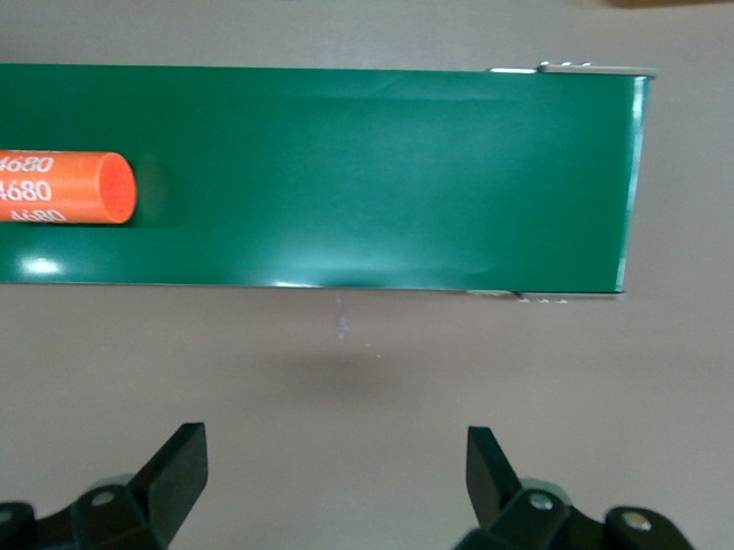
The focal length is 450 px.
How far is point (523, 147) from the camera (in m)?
0.303
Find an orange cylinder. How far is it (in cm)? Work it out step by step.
Location: (47, 186)
Opposite edges: (67, 223), (68, 153)
Size in pixels = sqrt((68 - 67)^2 + (223 - 153)^2) = 70 px
True size: about 4.3 cm
Depth = focal length * true size / size in pixels = 450 * 4.3 / 70 = 27.6 cm
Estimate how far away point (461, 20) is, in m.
0.350
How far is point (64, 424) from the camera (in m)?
0.424
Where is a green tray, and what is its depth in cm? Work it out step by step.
Location: (283, 177)
Opposite edges: (321, 285), (325, 70)
Size in pixels = sqrt((325 - 321)^2 + (285 - 70)^2) = 215 px
True size: about 14.6 cm
Depth = focal length * true size / size in pixels = 450 * 14.6 / 215 = 30.6 cm
